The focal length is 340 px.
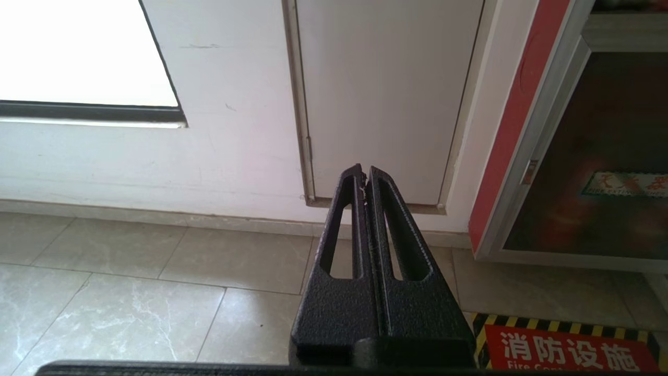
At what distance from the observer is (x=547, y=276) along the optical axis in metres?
1.34

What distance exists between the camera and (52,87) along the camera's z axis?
4.277ft

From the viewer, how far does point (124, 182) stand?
1491mm

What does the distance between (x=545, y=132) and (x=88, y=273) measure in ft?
5.78

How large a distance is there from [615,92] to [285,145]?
950 mm

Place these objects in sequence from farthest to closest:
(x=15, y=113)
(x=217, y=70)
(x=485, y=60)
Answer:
(x=15, y=113), (x=217, y=70), (x=485, y=60)

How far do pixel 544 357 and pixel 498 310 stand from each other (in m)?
0.19

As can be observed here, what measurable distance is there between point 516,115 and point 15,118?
5.977ft

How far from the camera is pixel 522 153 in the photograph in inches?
36.39

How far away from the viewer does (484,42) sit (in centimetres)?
95.1

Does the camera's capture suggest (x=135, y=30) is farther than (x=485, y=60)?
Yes

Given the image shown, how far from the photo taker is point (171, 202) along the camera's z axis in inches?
60.58

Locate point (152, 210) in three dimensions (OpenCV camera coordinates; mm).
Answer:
(-861, 89, 1590)

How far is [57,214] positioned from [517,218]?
6.816 ft

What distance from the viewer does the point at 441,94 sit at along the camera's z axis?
3.506ft

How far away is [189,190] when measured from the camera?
1.47 metres

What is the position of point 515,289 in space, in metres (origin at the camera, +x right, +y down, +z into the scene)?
(0.690, 0.377, 1.309)

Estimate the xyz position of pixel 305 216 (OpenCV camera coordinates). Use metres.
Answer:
(-0.133, 0.109, 1.482)

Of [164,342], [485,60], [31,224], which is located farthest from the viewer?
[31,224]

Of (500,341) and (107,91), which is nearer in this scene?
(500,341)

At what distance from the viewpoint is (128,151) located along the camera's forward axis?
136.4 cm

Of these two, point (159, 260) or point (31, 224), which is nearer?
point (159, 260)

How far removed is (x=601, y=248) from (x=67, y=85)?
6.565 ft
